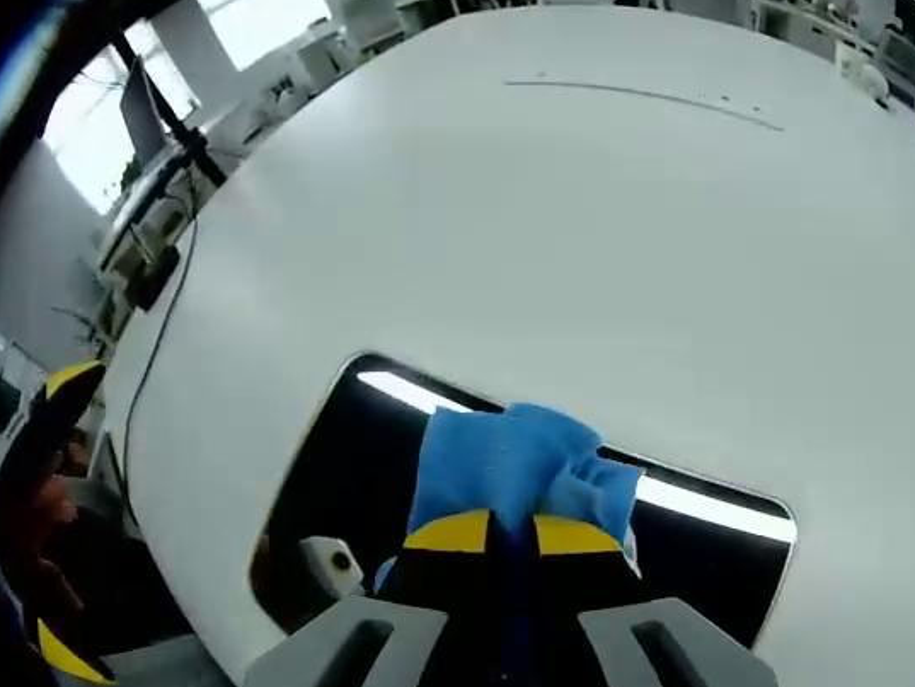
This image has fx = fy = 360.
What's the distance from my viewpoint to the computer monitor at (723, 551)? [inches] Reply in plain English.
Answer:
The computer monitor at (723, 551) is at a depth of 4.0 in.
